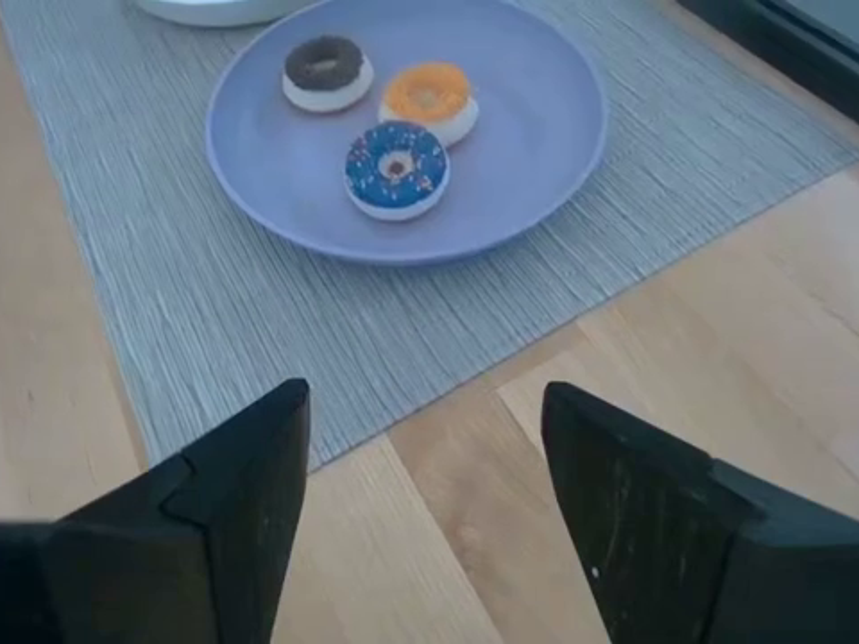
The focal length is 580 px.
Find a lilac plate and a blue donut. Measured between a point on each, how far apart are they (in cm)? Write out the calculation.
Lilac plate: pixel (527, 158), depth: about 29.3 cm
Blue donut: pixel (396, 160), depth: about 27.3 cm
Gap in the image plane: about 6.7 cm
Depth gap = 29.3 - 27.3 = 2.0 cm
Distance = sqrt(gap in the image plane^2 + depth gap^2) = sqrt(6.7^2 + 2.0^2) = 7.0 cm
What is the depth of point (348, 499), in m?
0.22
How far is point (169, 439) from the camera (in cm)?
23.6
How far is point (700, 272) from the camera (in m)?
0.26
